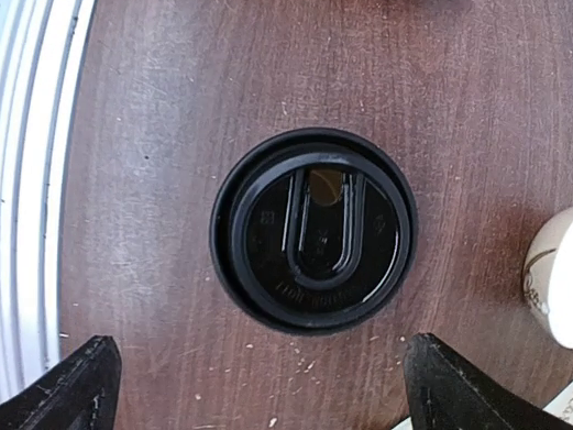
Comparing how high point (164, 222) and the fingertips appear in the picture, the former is higher.
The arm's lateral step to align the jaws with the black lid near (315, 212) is 2.1 centimeters right.
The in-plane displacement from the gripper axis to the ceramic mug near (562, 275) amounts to 21.3 centimeters right and 6.2 centimeters down.
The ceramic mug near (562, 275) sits 19.2 centimeters from the camera.
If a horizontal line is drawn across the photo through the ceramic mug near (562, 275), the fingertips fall below it.
